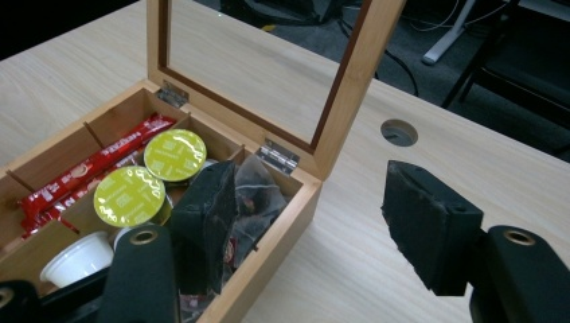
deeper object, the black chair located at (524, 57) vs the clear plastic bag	black chair
